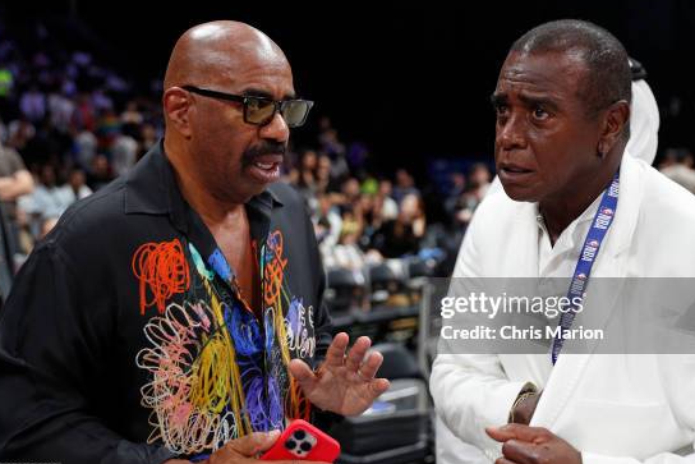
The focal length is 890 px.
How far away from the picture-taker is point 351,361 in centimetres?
187

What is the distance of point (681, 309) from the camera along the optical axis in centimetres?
156

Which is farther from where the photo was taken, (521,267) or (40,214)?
(40,214)

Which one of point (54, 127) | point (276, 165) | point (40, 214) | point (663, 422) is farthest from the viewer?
point (54, 127)

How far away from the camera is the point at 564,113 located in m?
1.68

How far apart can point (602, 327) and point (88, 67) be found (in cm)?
1716

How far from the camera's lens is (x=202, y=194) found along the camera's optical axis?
1980 millimetres

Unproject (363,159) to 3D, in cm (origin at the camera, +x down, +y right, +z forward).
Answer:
(-140, 31, 1713)

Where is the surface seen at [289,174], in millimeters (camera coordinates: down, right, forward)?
(-772, -781, 11958)

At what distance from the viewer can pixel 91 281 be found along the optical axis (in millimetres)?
1747

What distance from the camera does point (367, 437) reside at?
4.07 m

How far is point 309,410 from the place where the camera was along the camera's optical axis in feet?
6.81

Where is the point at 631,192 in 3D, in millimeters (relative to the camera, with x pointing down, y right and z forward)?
(-76, 543, 1695)

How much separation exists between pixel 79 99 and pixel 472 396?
1390 centimetres

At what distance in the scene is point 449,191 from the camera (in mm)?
16700

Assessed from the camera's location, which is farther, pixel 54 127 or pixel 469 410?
pixel 54 127

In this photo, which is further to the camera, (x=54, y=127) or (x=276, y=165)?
(x=54, y=127)

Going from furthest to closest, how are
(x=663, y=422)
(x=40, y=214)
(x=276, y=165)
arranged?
(x=40, y=214) > (x=276, y=165) > (x=663, y=422)

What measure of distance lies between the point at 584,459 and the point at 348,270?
20.0 ft

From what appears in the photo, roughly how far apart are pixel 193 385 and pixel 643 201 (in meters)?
0.96

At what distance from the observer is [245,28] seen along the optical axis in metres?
1.92

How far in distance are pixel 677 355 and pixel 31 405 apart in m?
1.18

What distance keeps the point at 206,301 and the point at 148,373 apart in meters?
0.19
